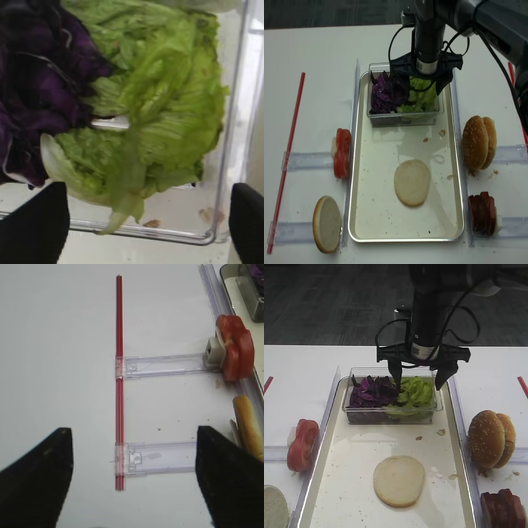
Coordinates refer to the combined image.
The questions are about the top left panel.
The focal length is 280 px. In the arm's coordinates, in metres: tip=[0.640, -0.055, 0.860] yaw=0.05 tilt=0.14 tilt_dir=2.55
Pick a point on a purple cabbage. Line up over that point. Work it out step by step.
Purple cabbage: at (18, 85)
Where the gripper would land: (158, 159)
Offset right in the picture ≈ -0.083 m
Offset up in the picture ≈ 0.041 m
Picture right, in the arm's axes = (cos(yaw), sin(yaw)) = (cos(0.05), sin(0.05)) = (0.999, 0.050)
Picture up, in the arm's axes = (-sin(yaw), cos(yaw)) = (-0.050, 0.999)
Move = offset right × picture right + offset up × picture up = -0.083 × (0.999, 0.050) + 0.041 × (-0.050, 0.999) = (-0.085, 0.037) m
Target = tip + move = (0.640, -0.055) + (-0.085, 0.037) = (0.555, -0.018) m
Length of the move = √((-0.085)² + 0.037²) = 0.093 m
Lined up to begin with (within 0.02 m)? 0.093 ≥ 0.02, so no
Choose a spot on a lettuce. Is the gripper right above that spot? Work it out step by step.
Lettuce: at (154, 108)
Where the gripper would land: (158, 159)
Offset right in the picture ≈ -0.005 m
Offset up in the picture ≈ 0.029 m
Picture right, in the arm's axes = (cos(yaw), sin(yaw)) = (cos(0.05), sin(0.05)) = (0.999, 0.050)
Picture up, in the arm's axes = (-sin(yaw), cos(yaw)) = (-0.050, 0.999)
Move = offset right × picture right + offset up × picture up = -0.005 × (0.999, 0.050) + 0.029 × (-0.050, 0.999) = (-0.006, 0.029) m
Target = tip + move = (0.640, -0.055) + (-0.006, 0.029) = (0.634, -0.026) m
Length of the move = √((-0.006)² + 0.029²) = 0.030 m
Lined up (within 0.02 m)? 0.030 ≥ 0.02, so no
